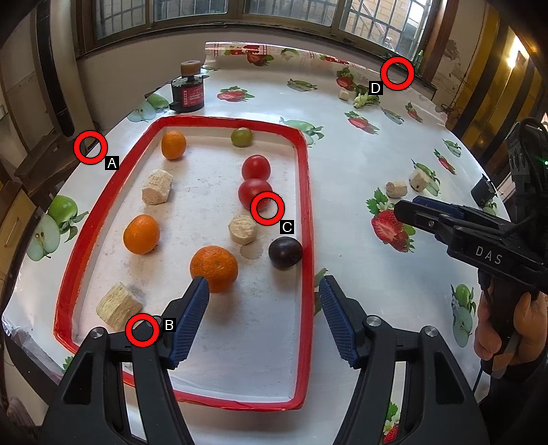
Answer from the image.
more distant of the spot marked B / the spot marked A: the spot marked A
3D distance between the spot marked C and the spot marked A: 1990mm
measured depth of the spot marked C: 214mm
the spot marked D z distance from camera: 875mm
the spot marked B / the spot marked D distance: 1571mm
